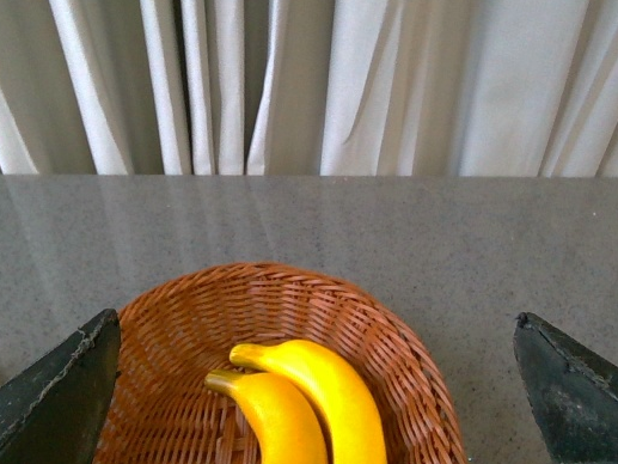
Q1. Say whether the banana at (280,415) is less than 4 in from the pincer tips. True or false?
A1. false

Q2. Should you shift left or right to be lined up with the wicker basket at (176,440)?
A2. left

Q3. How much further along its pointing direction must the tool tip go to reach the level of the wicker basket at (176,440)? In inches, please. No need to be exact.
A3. 5 in

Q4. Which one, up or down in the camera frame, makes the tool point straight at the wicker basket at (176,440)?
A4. down

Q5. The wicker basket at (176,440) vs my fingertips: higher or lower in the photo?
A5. lower

